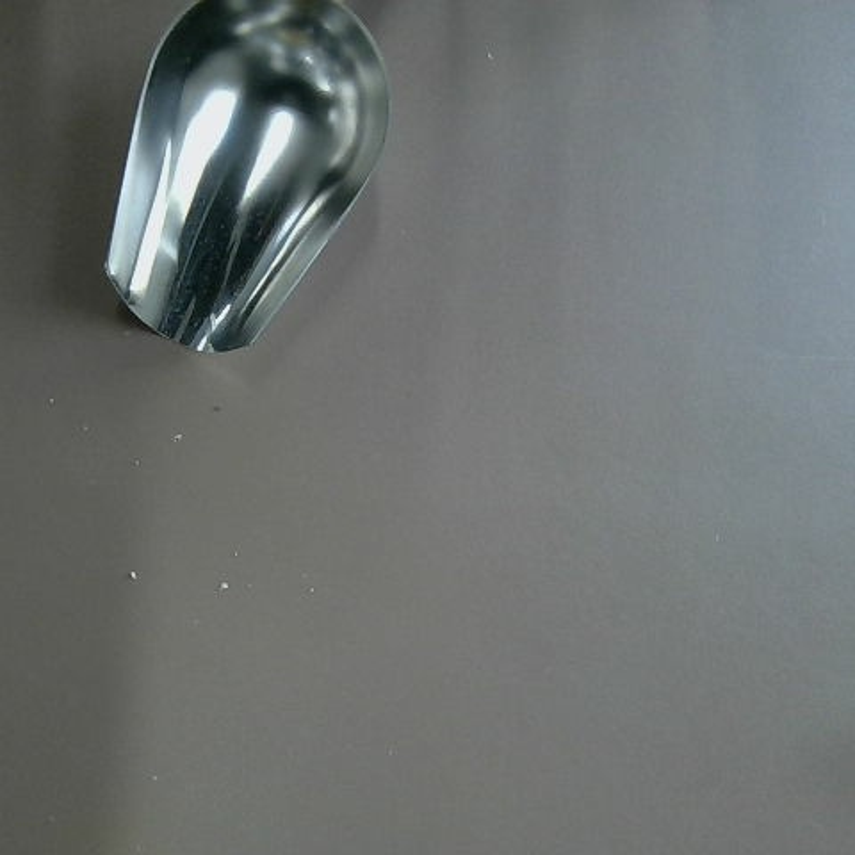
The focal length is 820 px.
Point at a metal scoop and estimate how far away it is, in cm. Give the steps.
Position in the image: (262, 111)
Edge pixels: (130, 145), (356, 195)
Size in the image = √((356 - 130)² + (195 - 145)²) = 231 px
Actual size ≈ 9.2 cm
Depth = focal length · actual size / size in the image = 820 · 9.2 / 231 = 32.7 cm
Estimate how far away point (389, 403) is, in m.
0.363
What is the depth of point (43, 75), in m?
0.357
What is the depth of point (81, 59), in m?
0.358
